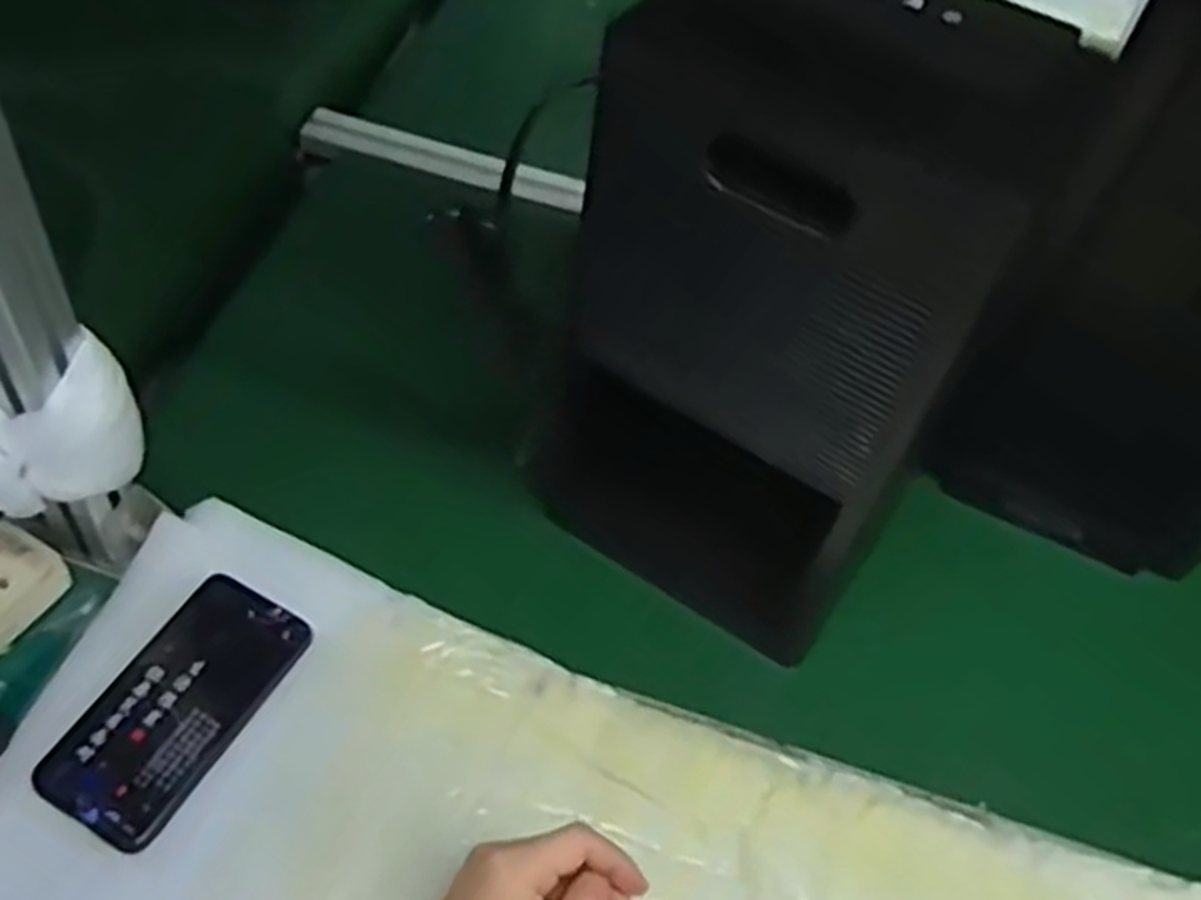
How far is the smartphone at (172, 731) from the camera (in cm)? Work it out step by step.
Opposite edges: (261, 596), (78, 822)
Real span parallel to the image plane ≈ 16.2 cm
Span in the image = √((261 − 78)² + (822 − 596)²) = 291 px
Focal length ≈ 1130 px
Depth = focal length × real span / span in the image = 1130 × 16.2 / 291 = 62.9 cm
